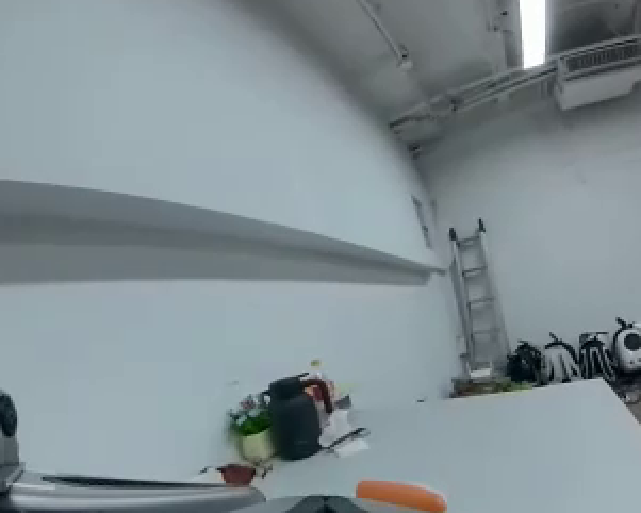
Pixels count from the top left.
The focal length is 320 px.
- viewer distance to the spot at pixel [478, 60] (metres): 2.8
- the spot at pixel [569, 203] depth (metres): 3.0
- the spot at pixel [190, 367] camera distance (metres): 0.8
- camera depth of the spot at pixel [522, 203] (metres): 3.3
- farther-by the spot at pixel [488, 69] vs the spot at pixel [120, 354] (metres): 2.3
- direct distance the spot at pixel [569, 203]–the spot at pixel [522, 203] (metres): 0.5
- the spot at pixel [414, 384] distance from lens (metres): 2.1
